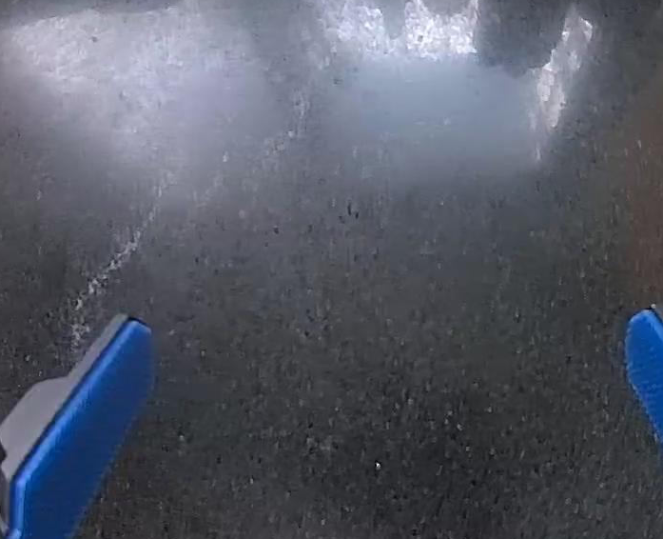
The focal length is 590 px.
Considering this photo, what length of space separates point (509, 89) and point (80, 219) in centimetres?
19.3

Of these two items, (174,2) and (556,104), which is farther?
(174,2)

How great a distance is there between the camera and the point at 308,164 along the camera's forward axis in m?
0.230

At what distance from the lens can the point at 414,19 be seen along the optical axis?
239 mm

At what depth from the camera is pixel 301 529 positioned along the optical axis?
0.199m

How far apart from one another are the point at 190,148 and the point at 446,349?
133 millimetres

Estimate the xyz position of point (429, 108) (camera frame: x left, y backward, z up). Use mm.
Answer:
(-40, -228, 65)

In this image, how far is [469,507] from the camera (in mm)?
192

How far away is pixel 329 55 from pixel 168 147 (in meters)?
0.080

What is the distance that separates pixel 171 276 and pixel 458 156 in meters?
0.123

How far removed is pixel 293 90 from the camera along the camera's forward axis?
0.784 ft

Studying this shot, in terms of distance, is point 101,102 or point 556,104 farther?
point 101,102

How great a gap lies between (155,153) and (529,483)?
19.8 centimetres

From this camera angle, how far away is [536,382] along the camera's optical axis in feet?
0.650

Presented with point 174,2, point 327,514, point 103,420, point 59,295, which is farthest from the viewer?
point 174,2

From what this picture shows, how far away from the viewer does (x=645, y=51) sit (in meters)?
0.219

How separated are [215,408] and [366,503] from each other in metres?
0.065

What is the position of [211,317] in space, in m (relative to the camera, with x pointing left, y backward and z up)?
(0.046, -0.221, -0.019)

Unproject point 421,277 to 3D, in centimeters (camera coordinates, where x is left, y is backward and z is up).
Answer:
(-3.3, -21.3, -0.3)

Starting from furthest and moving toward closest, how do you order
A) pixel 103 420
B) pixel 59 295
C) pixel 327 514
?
pixel 59 295, pixel 327 514, pixel 103 420

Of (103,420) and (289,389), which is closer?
(103,420)

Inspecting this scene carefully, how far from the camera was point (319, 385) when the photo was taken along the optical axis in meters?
0.210

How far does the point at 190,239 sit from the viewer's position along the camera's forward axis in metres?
0.230
